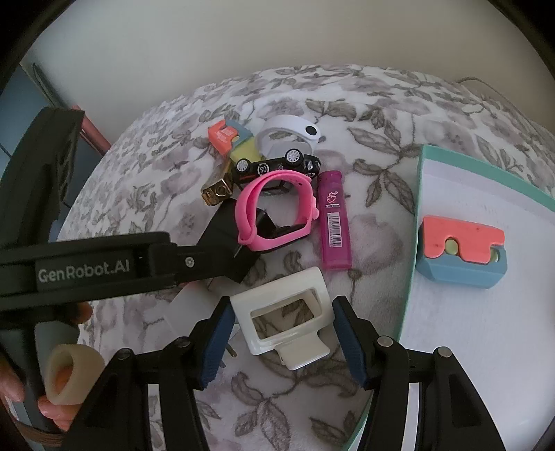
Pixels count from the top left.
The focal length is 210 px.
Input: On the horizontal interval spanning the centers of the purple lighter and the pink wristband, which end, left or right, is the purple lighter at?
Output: right
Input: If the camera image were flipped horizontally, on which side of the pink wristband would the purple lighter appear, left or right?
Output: left
